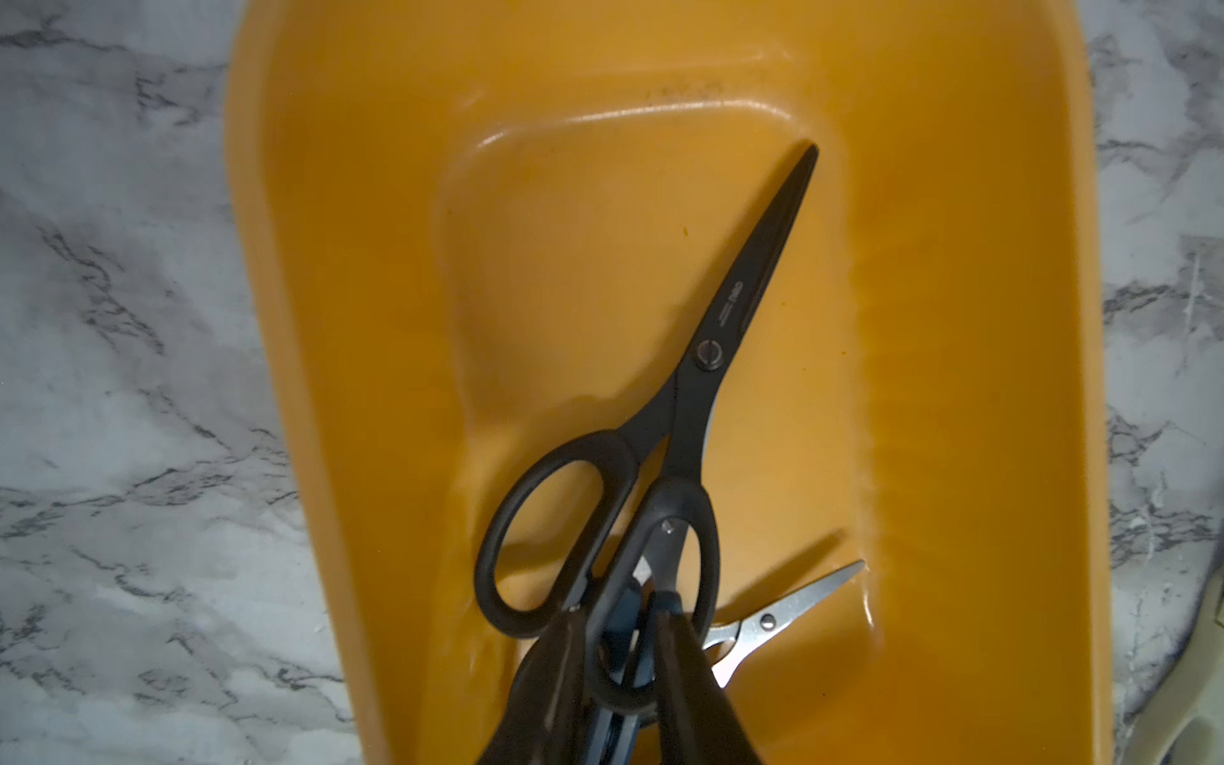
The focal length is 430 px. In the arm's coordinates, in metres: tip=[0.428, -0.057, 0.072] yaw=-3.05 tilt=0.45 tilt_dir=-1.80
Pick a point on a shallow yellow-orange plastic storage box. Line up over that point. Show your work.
Shallow yellow-orange plastic storage box: at (503, 173)
Spot straight below the gripper: (602, 568)
Offset right in the picture: about -0.028 m
Offset up in the picture: about 0.111 m
Picture right, in the arm's axes = (cos(yaw), sin(yaw)) = (cos(-3.05), sin(-3.05)) = (-0.996, -0.091)
Picture up, in the arm's axes = (-sin(yaw), cos(yaw)) = (0.091, -0.996)
Move = offset right * picture right + offset up * picture up = -0.028 * (-0.996, -0.091) + 0.111 * (0.091, -0.996) = (0.038, -0.108) m
Goal = tip + move = (0.428, -0.057) + (0.038, -0.108) = (0.466, -0.165) m
Length of the move = sqrt(0.038^2 + (-0.108)^2) = 0.114 m
Already lined up (within 0.02 m)? 0.114 >= 0.02, so no
